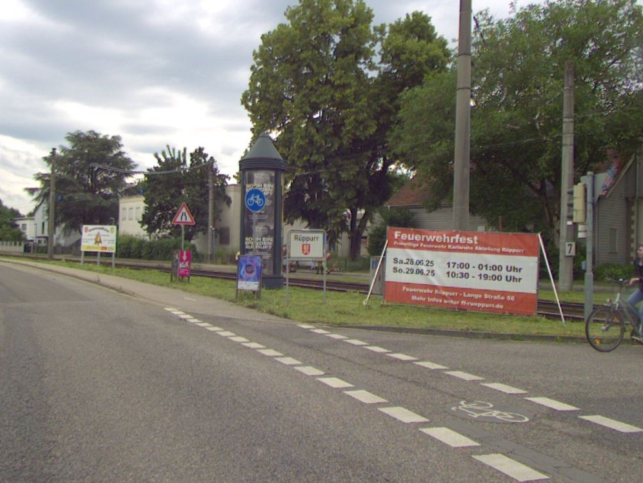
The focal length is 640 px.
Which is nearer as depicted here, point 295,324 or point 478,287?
point 295,324

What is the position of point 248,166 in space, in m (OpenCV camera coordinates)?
(-2.50, -2.44, 21.51)

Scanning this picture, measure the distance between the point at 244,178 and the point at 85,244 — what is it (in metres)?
19.3

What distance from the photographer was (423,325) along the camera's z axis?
39.6ft

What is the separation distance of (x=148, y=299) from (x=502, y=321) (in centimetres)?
865

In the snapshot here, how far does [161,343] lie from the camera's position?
365 inches

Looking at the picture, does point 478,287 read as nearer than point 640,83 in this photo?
Yes

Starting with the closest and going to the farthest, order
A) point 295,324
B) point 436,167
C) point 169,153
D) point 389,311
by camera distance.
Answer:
point 295,324 → point 389,311 → point 436,167 → point 169,153

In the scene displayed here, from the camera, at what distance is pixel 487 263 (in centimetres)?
1519

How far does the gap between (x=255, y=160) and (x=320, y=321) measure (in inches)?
389

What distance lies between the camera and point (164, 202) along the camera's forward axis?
7015cm

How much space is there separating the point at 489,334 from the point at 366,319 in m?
2.34

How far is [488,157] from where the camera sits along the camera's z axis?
40.3 metres

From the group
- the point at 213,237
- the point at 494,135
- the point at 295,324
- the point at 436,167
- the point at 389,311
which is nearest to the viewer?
the point at 295,324

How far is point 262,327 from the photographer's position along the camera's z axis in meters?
11.6

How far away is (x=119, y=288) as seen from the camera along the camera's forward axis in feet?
62.6

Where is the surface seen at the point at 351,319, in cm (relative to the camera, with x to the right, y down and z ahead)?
(55, 146, 1253)

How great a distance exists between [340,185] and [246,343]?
41.3 metres

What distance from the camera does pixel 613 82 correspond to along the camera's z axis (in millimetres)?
34679

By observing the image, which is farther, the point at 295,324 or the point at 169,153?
the point at 169,153

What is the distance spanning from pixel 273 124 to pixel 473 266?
1519 inches

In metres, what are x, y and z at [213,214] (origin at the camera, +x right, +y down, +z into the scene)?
(-9.96, -2.35, 57.90)

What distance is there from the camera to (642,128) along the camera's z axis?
1268 inches
